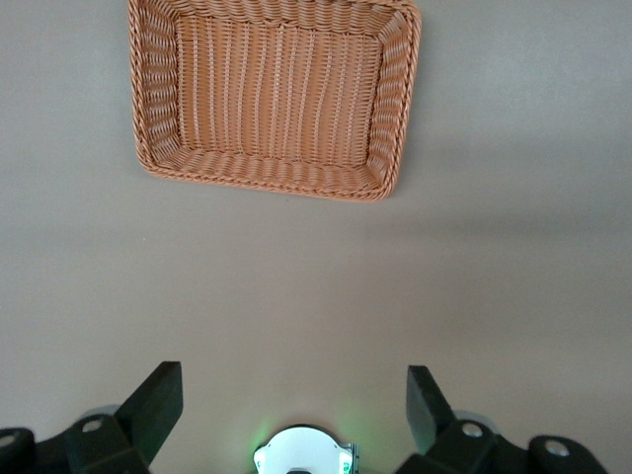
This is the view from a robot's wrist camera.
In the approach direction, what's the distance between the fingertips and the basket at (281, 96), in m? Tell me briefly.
The gripper's remaining advance to be level with the basket at (281, 96) is 0.38 meters.
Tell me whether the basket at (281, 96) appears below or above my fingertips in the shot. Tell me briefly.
The basket at (281, 96) appears above the fingertips in the shot.
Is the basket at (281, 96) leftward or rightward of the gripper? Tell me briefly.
With the gripper as reference, the basket at (281, 96) sits to the left.
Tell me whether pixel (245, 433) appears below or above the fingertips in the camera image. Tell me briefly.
In the camera image, pixel (245, 433) is below the fingertips.
